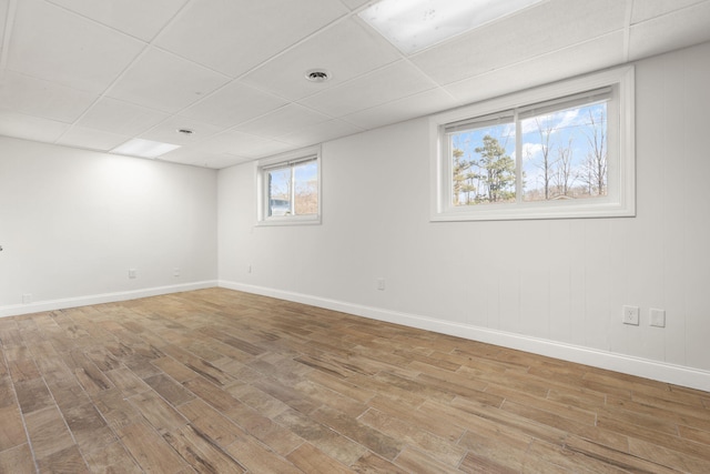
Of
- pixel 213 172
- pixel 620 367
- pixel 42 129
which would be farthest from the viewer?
pixel 213 172

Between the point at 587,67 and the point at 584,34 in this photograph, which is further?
the point at 587,67

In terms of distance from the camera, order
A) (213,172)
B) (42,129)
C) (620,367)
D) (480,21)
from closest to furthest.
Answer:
(480,21)
(620,367)
(42,129)
(213,172)

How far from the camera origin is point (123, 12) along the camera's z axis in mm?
1812

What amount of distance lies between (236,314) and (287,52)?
3105mm

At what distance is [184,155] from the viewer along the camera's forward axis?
5.09 meters

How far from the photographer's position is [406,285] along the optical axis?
3.61m

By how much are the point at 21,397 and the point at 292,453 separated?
74.9 inches

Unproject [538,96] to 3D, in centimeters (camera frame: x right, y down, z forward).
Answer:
(162, -124, 275)

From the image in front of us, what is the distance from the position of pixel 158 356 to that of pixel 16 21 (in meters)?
2.46

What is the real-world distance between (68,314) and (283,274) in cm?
277

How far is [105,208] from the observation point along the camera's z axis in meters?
4.79

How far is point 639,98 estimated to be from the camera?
7.70 feet

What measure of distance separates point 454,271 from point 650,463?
197 cm

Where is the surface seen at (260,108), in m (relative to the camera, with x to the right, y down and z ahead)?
(-0.98, -1.32, 3.22)

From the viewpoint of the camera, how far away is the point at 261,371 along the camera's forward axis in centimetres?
238

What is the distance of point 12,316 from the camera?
155 inches

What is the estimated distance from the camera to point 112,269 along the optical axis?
4840 mm

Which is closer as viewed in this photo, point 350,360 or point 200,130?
point 350,360

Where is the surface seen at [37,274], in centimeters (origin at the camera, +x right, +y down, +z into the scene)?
(-426, 51, 419)

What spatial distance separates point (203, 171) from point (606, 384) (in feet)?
21.0

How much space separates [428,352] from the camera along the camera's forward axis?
9.10 feet
